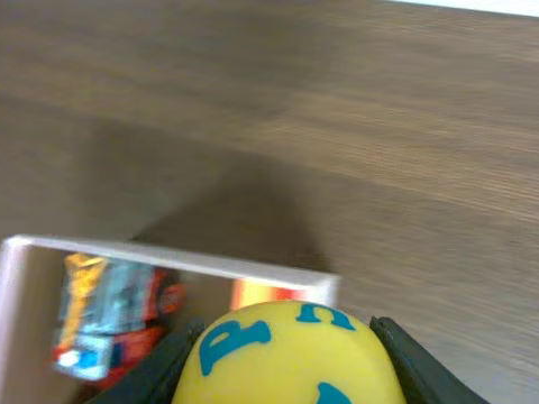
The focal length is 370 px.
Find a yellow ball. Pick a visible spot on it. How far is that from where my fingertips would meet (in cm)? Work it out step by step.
Where the fingertips would meet: at (290, 334), depth ~ 9.5 cm
Yellow ball: at (285, 352), depth ~ 7.0 cm
Forward = object depth - fingertip depth = 7.0 - 9.5 = -2.5 cm
Right of the fingertips ~ -0.1 cm
Down from the fingertips ~ -0.6 cm
Distance = sqrt(forward**2 + right**2 + down**2) = sqrt((-2.5)**2 + (-0.1)**2 + (-0.6)**2) = 2.6 cm
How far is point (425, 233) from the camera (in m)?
0.260
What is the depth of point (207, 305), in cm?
28.8
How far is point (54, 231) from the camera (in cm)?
33.5
